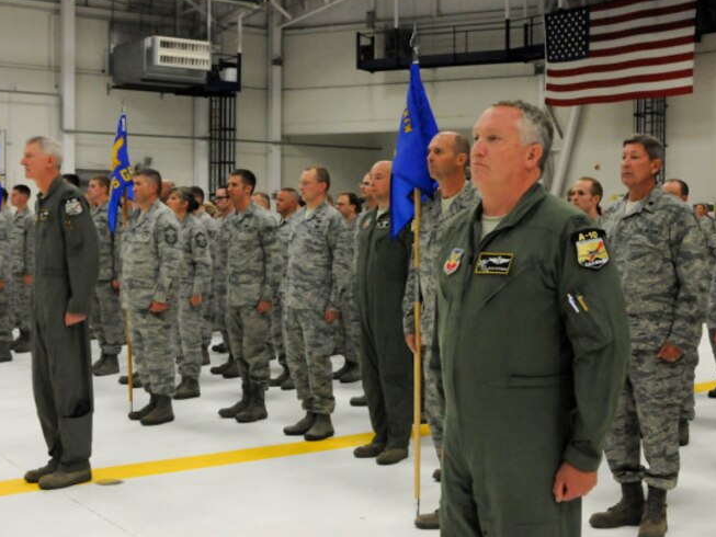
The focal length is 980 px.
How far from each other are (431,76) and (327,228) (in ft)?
46.6

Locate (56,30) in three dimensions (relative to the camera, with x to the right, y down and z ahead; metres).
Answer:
(-5.91, -4.68, 19.38)

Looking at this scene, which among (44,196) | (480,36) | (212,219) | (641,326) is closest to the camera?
(641,326)

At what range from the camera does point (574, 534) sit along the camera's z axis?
2.39m

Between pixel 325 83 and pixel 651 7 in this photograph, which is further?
pixel 325 83

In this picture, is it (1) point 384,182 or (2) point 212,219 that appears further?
(2) point 212,219

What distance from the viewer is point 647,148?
4316mm

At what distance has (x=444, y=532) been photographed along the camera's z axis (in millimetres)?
2523

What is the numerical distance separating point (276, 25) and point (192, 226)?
47.7 ft

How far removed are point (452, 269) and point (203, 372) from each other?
267 inches

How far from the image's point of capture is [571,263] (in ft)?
7.57

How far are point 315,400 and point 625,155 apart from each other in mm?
2749

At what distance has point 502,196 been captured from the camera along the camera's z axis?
8.07ft

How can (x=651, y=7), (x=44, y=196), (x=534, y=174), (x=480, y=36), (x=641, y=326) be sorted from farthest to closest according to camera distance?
(x=480, y=36)
(x=651, y=7)
(x=44, y=196)
(x=641, y=326)
(x=534, y=174)

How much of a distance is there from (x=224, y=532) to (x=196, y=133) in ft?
57.8

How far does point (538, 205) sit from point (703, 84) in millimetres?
15340

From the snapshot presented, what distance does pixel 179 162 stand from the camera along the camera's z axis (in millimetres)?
21089

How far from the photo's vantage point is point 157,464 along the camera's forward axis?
5.62 meters

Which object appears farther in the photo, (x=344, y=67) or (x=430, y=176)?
(x=344, y=67)

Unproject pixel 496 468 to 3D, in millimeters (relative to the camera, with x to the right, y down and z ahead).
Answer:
(331, 479, 2342)

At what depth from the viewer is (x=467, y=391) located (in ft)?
7.87

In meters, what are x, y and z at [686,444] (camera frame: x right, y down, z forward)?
(2.06, 1.10, 6.10)

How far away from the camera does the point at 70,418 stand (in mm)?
5063
